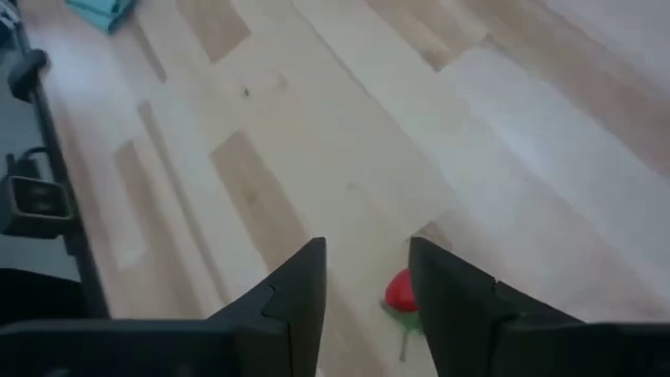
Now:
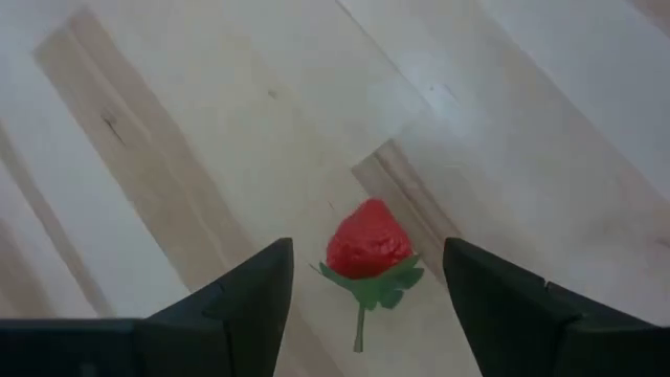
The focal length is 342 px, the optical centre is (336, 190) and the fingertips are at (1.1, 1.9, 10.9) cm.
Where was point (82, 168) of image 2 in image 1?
[231, 229]
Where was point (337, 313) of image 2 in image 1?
[389, 334]
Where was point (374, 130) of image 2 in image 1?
[421, 214]
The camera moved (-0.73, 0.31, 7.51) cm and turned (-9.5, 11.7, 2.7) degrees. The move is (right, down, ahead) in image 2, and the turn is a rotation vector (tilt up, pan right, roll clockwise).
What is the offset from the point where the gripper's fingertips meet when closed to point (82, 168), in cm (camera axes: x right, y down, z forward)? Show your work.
In image 1: (231, 229)
Lens distortion: small
Corrected for the turn = (231, 229) rotated by (9.5, -11.7, -2.7) degrees = (150, 180)
Shift in x = 150 - 82 = 68 px
Pixels from centre = 150 - 336 = -186 px
Depth = (focal length * move right - pixels from centre * move ahead) / shift = (342 * (-0.73) - (-186) * 7.51) / 68 = (-249.66 - (-1396.86)) / 68 = 1147.2 / 68 = 16.9 cm
Right of the camera ≈ -12.8 cm
Down from the camera ≈ -1.1 cm
From the fingertips = (right, down, depth) - fingertips = (-12.8, -1.1, 16.9) - (1.1, 1.9, 10.9) = (-13.9, -3.0, 6.0) cm
Between the fingers? no
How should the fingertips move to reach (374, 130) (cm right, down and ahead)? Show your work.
In image 1: (421, 214)
Lens distortion: small
Corrected for the turn = (421, 214) rotated by (9.5, -11.7, -2.7) degrees = (349, 155)
Shift in x = 349 - 374 = -25 px
Pixels from centre = 349 - 336 = 13 px
Depth = (focal length * move right - pixels from centre * move ahead) / shift = (342 * (-0.73) - 13 * 7.51) / (-25) = (-249.66 - 97.63) / (-25) = -347.29 / (-25) = 13.9 cm
Right of the camera = (x - centre x) * depth / focal length = (374 - 336) * 13.9 / 342 = 1.5 cm
Down from the camera = (y - centre y) * depth / focal length = (130 - 190) * 13.9 / 342 = -2.4 cm
From the fingertips = (right, down, depth) - fingertips = (1.5, -2.4, 13.9) - (1.1, 1.9, 10.9) = (0.4, -4.3, 3.0) cm
Between the fingers? no
